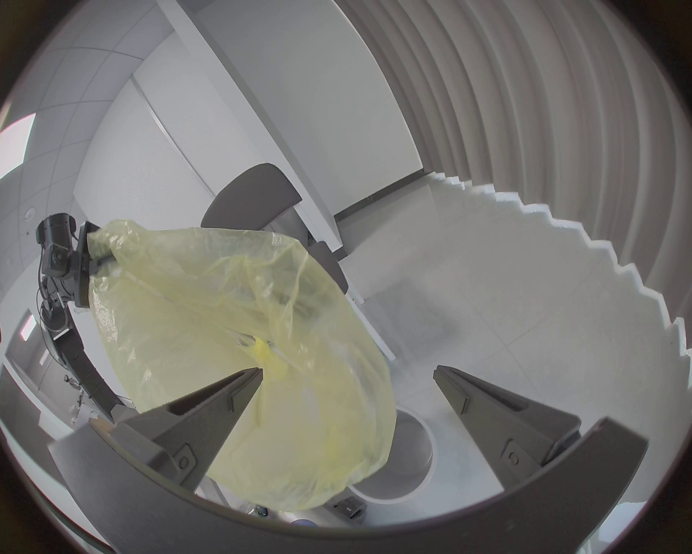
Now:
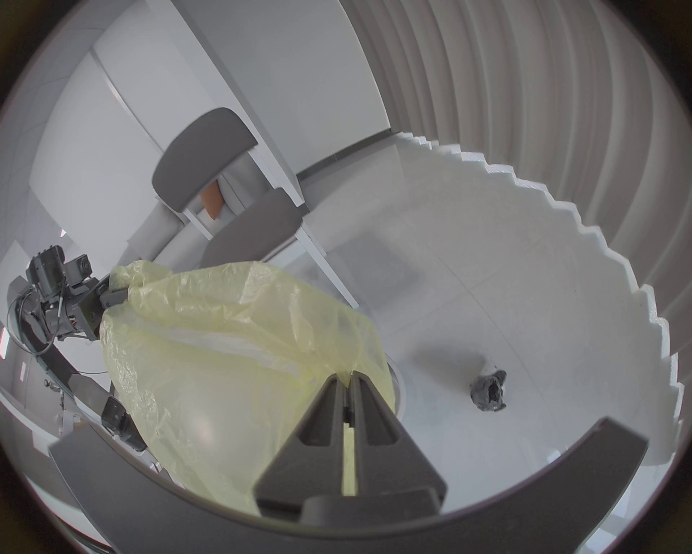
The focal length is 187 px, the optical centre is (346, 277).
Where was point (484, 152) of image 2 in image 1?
[519, 191]
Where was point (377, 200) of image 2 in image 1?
[414, 246]
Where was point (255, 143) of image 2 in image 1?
[299, 198]
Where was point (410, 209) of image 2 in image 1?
[447, 256]
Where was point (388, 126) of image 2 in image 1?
[421, 166]
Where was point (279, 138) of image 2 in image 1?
[318, 181]
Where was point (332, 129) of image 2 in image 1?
[367, 172]
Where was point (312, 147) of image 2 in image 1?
[348, 190]
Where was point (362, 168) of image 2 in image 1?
[397, 211]
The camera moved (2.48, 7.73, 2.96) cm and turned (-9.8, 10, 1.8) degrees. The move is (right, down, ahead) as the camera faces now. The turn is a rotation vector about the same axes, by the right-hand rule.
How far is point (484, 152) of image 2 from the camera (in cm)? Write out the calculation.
Same point in image 1: (519, 191)
Lens distortion: too large to triangulate
Depth by eye ≈ 88.3 cm
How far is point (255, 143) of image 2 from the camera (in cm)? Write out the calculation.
Same point in image 1: (299, 198)
Lens distortion: too large to triangulate
Depth by eye ≈ 51.2 cm
